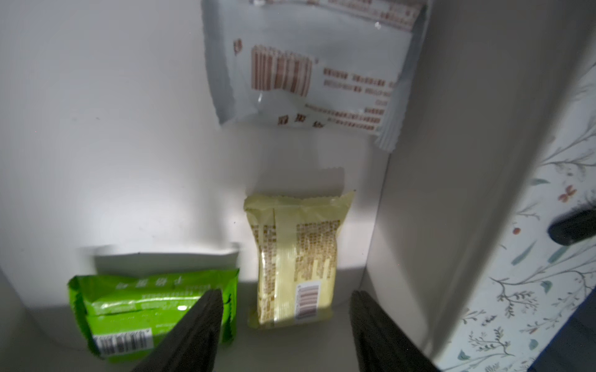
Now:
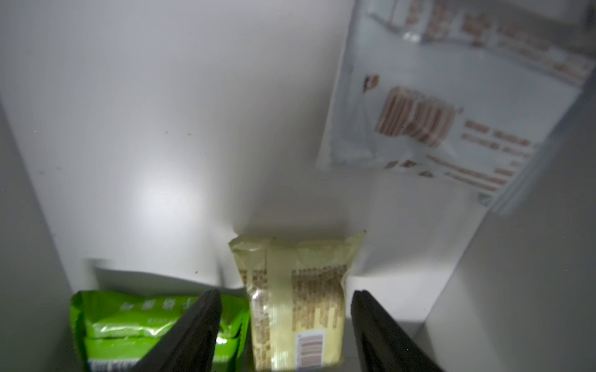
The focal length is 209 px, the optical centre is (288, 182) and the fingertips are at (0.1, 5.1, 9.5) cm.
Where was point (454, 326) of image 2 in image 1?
[384, 268]
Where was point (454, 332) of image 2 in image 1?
[385, 274]
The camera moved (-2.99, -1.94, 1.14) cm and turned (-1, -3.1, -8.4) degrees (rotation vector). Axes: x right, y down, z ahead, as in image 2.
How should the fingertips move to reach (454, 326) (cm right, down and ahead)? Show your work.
Match in image 1: (384, 268)
Lens distortion: small
Without the rotation = (384, 268) rotated by (1, 3.1, 8.4) degrees = (383, 280)
Parallax in x = 383 − 454 = -71 px
Pixels from centre = 383 − 288 = 95 px
Depth = (focal length × move right − pixels from centre × move ahead) ÷ parallax = (209 × (-2.99) − 95 × 1.14) ÷ (-71) = (-624.91 − 108.3) ÷ (-71) = -733.21 ÷ (-71) = 10.3 cm
Right of the camera ≈ 8.2 cm
Down from the camera ≈ 6.7 cm
Offset = (right, down, depth) − fingertips = (8.2, 6.7, 10.3) − (0.1, 5.1, 9.5) = (8.1, 1.6, 0.8) cm
Would closing now pinch that exact spot? no
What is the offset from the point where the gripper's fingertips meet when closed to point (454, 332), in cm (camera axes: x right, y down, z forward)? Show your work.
Match in image 1: (385, 274)
Lens distortion: small
Without the rotation = (385, 274) rotated by (1, 3.1, 8.4) degrees = (384, 286)
Parallax in x = 384 − 454 = -70 px
Pixels from centre = 384 − 288 = 96 px
Depth = (focal length × move right − pixels from centre × move ahead) ÷ parallax = (209 × (-2.99) − 96 × 1.14) ÷ (-70) = (-624.91 − 109.44) ÷ (-70) = -734.35 ÷ (-70) = 10.5 cm
Right of the camera ≈ 8.4 cm
Down from the camera ≈ 7.1 cm
Offset = (right, down, depth) − fingertips = (8.4, 7.1, 10.5) − (0.1, 5.1, 9.5) = (8.3, 2.0, 1.0) cm
Would closing now pinch that exact spot? no
